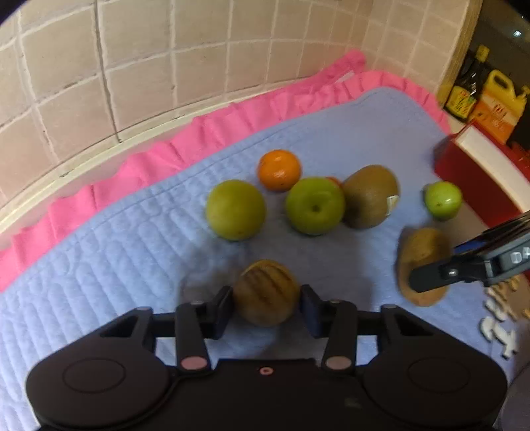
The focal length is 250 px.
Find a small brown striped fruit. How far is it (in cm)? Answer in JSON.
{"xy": [266, 292], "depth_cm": 12.8}
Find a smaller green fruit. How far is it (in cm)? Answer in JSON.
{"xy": [443, 200], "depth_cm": 23.0}
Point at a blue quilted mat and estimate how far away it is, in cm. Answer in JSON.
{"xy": [331, 133], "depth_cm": 31.1}
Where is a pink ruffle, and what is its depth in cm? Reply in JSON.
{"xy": [198, 133], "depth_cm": 24.7}
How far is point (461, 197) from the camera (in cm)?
22.7
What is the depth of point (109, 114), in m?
0.193
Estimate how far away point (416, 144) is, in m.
0.345
